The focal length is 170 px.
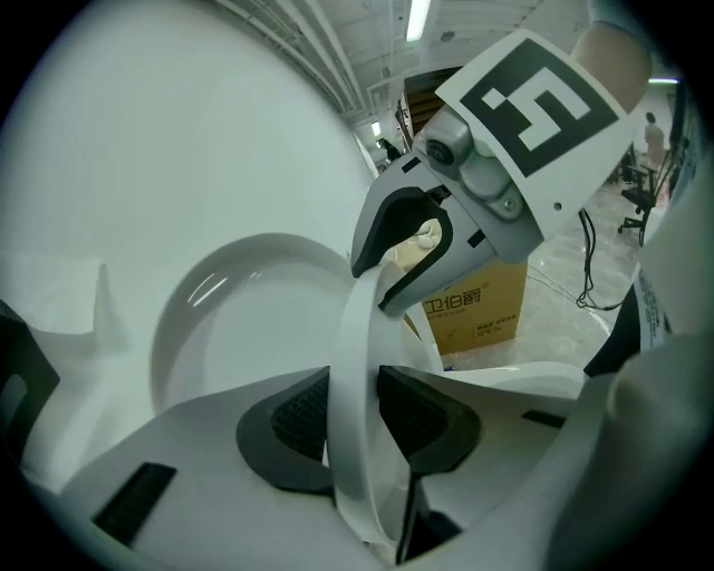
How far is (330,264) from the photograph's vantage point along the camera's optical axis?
27.1 centimetres

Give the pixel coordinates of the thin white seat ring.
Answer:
(350, 346)

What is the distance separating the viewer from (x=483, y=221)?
0.084 meters

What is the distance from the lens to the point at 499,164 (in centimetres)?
6.2

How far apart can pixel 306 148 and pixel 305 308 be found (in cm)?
94.0

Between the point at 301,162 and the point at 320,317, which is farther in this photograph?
the point at 301,162

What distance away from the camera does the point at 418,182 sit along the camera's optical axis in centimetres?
10.4

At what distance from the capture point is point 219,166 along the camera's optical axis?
11.15 inches

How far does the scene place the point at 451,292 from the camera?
66.4 centimetres

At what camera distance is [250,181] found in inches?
14.69

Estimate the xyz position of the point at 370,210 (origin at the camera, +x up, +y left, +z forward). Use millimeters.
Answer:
(61, -10, 132)

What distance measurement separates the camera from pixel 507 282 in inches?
23.38

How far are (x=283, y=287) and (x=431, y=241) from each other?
679 mm

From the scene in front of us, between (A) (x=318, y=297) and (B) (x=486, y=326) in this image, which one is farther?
(B) (x=486, y=326)

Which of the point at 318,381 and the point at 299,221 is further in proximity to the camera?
the point at 299,221

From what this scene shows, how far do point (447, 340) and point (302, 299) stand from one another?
33.60 inches

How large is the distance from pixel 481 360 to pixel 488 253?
1003 mm

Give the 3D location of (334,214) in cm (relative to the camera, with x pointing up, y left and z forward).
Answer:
(37.0, 13.0, 84.7)
